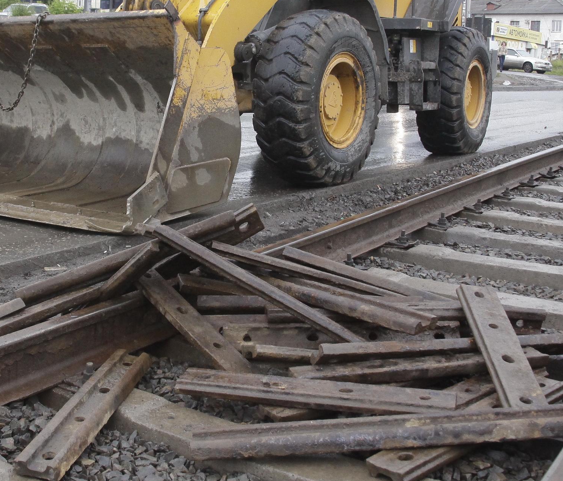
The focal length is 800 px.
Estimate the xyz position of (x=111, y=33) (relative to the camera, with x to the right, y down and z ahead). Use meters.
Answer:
(-1.14, -1.38, 5.23)

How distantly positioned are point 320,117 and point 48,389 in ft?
12.8

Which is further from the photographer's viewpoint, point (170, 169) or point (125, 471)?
point (170, 169)

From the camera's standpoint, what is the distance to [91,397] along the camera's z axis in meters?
2.71

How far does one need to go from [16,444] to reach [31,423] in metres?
0.12

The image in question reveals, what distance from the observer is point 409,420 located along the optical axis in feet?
7.81

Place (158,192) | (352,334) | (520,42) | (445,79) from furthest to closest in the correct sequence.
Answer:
(520,42), (445,79), (158,192), (352,334)

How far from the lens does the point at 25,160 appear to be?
6140 millimetres

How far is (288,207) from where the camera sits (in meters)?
6.10

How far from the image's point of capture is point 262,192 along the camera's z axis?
21.4ft

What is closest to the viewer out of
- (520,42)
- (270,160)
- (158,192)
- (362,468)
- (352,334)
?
(362,468)

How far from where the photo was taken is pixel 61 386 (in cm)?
287

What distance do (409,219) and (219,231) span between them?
6.50 ft

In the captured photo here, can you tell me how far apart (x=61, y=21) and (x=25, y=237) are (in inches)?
61.8

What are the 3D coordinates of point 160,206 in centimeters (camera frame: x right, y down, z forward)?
(-73, -20, 478)

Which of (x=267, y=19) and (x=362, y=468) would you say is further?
(x=267, y=19)

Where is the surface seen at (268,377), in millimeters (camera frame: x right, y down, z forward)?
(-44, 451, 2676)

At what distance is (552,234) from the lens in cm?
527

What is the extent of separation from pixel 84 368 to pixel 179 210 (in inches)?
81.7

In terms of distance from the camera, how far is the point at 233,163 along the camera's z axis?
17.4ft

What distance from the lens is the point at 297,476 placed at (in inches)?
89.5

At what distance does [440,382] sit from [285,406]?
2.06ft

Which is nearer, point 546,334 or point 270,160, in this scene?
point 546,334
